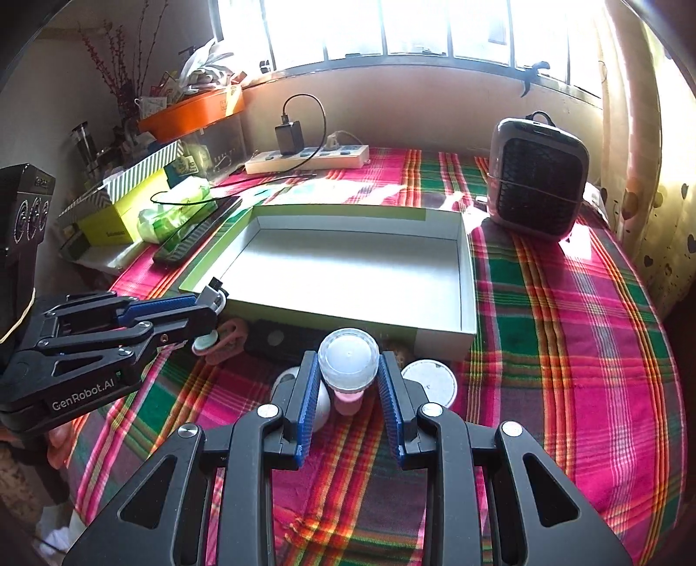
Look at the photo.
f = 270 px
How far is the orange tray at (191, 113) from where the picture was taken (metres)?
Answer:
0.401
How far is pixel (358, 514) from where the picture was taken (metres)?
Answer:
0.112
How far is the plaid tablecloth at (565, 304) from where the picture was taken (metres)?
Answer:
0.188
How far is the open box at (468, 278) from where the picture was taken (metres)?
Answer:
0.190
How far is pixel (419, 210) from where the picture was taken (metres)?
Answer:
0.252
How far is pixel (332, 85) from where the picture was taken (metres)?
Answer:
0.472
